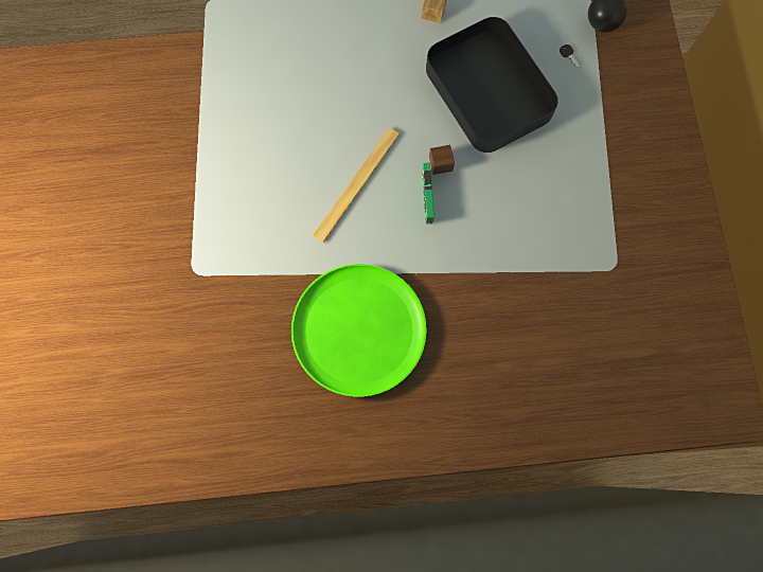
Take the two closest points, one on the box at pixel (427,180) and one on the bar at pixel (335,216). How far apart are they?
About 5.8 cm
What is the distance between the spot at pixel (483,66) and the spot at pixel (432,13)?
About 11.1 cm
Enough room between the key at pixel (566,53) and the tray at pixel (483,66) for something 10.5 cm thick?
Nope
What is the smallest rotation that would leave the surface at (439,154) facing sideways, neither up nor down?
About 90°
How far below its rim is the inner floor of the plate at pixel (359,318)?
About 1.2 cm
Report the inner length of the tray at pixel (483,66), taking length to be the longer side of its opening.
About 17.7 cm
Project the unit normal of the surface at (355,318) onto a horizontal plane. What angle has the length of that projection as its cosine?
About 90°
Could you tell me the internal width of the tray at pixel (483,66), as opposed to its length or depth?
About 13.4 cm
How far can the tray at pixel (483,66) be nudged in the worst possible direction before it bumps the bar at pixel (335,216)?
About 8.6 cm
